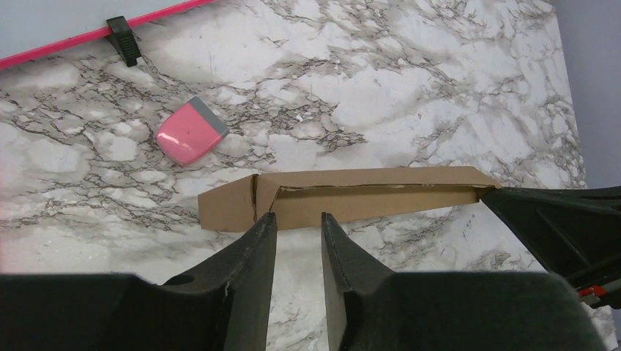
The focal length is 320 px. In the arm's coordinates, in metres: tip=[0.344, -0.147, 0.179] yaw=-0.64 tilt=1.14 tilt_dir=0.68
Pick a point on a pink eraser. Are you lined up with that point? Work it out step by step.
Pink eraser: at (192, 131)
Spot straight below the gripper: (219, 232)
Offset right in the picture: about -0.034 m
Offset up in the picture: about 0.084 m
Picture right, in the arm's axes = (cos(yaw), sin(yaw)) = (cos(-0.64), sin(-0.64)) = (0.802, -0.597)
Picture up, in the arm's axes = (-sin(yaw), cos(yaw)) = (0.597, 0.802)
Move = offset right * picture right + offset up * picture up = -0.034 * (0.802, -0.597) + 0.084 * (0.597, 0.802) = (0.023, 0.088) m
Goal = tip + move = (0.344, -0.147) + (0.023, 0.088) = (0.367, -0.059) m
Length of the move = sqrt(0.023^2 + 0.088^2) = 0.091 m
Lined up (within 0.02 m)? 0.091 >= 0.02, so no
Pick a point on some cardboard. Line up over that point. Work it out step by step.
Cardboard: at (359, 194)
Spot straight below the gripper: (219, 232)
Offset right in the picture: about 0.056 m
Offset up in the picture: about 0.020 m
Picture right, in the arm's axes = (cos(yaw), sin(yaw)) = (cos(-0.64), sin(-0.64)) = (0.802, -0.597)
Picture up, in the arm's axes = (-sin(yaw), cos(yaw)) = (0.597, 0.802)
Move = offset right * picture right + offset up * picture up = 0.056 * (0.802, -0.597) + 0.020 * (0.597, 0.802) = (0.057, -0.017) m
Goal = tip + move = (0.344, -0.147) + (0.057, -0.017) = (0.401, -0.164) m
Length of the move = sqrt(0.057^2 + (-0.017)^2) = 0.059 m
Already lined up (within 0.02 m)? 0.059 >= 0.02, so no
